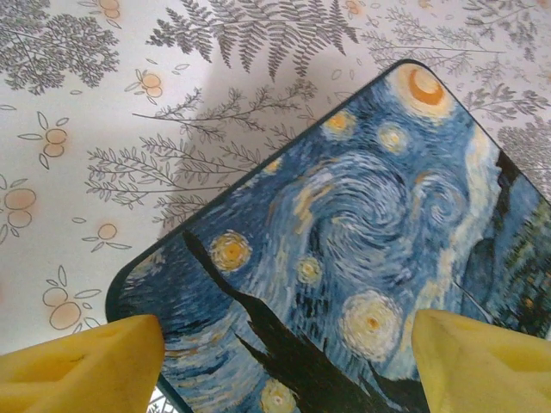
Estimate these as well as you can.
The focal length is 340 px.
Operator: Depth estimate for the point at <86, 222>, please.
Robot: 16.8 cm
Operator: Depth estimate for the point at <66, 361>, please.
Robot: 7.3 cm
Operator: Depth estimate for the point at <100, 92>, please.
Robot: 19.0 cm
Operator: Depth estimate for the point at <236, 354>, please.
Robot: 10.1 cm
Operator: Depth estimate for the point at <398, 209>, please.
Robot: 13.2 cm
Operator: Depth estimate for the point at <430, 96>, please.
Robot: 15.6 cm
